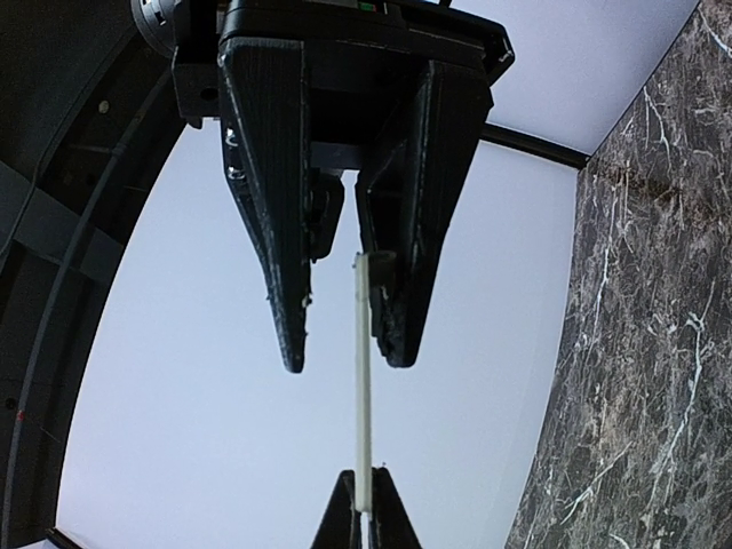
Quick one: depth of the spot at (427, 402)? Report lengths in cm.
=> about 67.2 cm
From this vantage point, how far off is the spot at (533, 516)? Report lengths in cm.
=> about 49.7 cm
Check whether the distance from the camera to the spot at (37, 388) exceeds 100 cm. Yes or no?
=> yes
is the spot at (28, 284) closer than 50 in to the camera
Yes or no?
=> no
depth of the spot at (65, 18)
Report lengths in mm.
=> about 1764 mm
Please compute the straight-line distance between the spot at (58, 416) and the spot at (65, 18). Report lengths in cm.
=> about 292.5 cm
